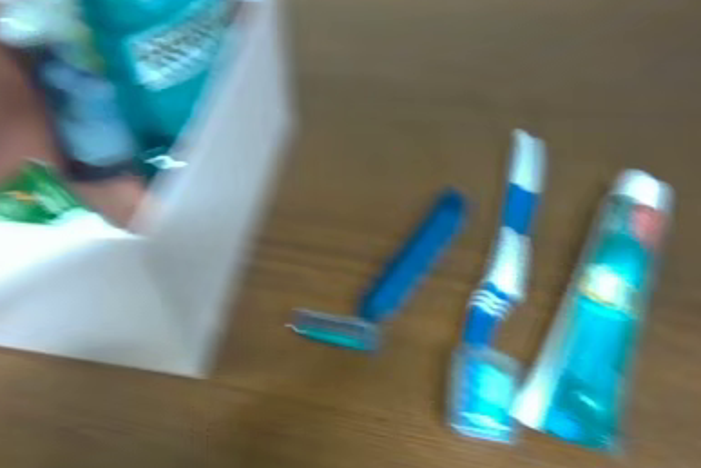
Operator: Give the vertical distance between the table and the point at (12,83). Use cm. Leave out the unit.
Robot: 2.5
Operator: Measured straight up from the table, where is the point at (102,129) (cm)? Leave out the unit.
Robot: 4.0
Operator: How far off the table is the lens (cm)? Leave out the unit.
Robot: 22.5
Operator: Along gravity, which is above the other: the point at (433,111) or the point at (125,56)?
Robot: point at (125,56)
